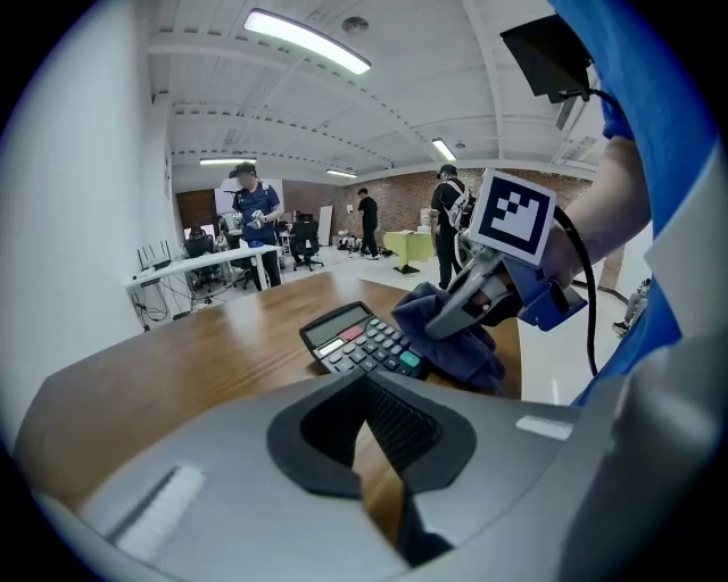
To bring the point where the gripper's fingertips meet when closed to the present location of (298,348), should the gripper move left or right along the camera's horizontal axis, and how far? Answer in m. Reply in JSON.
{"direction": "left", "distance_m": 0.105}

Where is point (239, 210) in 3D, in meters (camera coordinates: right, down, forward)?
(-1.280, -0.795, 1.455)

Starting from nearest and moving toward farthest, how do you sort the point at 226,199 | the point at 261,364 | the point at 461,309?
the point at 461,309 < the point at 261,364 < the point at 226,199

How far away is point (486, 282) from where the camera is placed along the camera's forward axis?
5.60 inches

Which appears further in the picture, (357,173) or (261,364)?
(357,173)

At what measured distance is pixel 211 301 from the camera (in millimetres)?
2009

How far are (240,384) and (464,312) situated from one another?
0.272 m

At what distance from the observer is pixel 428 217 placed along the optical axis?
4.415m

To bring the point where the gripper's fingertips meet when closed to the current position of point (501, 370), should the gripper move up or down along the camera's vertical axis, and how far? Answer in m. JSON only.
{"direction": "down", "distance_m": 0.045}

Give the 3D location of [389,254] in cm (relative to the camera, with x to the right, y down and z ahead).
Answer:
(73.7, -93.8, 469.2)

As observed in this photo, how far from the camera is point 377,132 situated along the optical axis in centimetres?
281.9

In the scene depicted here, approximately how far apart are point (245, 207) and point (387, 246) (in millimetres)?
2689

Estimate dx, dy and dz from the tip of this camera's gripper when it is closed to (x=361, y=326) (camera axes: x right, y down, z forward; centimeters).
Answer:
(-1.1, 0.3, 13.1)

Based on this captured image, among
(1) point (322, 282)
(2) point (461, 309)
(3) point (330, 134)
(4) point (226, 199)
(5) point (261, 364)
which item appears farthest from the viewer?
(4) point (226, 199)

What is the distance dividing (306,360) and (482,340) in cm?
23.7

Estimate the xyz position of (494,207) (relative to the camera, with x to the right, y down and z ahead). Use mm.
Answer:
(104, -64, 109)

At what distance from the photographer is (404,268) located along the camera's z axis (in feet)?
10.474

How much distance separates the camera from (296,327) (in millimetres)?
292

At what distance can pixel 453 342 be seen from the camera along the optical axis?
0.604ft

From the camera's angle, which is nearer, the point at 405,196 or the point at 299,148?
the point at 299,148

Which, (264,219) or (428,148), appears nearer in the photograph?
(264,219)

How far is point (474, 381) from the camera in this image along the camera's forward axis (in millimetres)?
160

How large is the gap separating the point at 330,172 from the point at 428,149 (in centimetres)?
269.4

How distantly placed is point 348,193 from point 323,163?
60.04 inches

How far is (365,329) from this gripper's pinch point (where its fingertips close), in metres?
0.128

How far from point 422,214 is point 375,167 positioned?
7.240ft

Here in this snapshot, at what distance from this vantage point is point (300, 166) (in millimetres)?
4053
